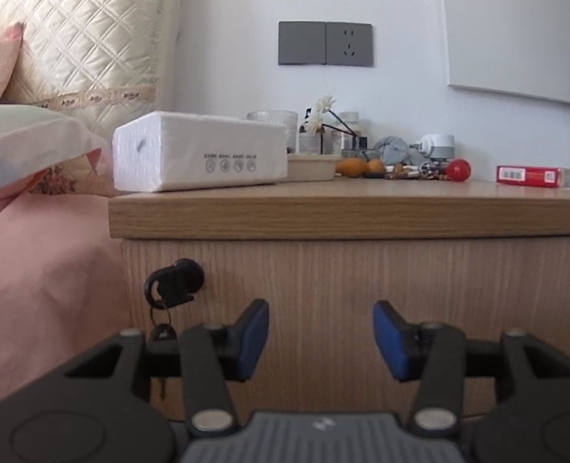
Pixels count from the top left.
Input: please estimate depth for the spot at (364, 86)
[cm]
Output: I'd say 63.0 centimetres.
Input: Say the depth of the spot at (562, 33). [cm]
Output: Estimated at 55.3 centimetres.
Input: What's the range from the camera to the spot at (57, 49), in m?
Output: Looks like 0.495 metres.
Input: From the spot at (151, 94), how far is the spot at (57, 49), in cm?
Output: My estimate is 20.4 centimetres.
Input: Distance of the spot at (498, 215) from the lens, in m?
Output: It's roughly 0.203 metres from the lens.
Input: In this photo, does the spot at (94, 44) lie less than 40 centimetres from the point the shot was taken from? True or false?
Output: false
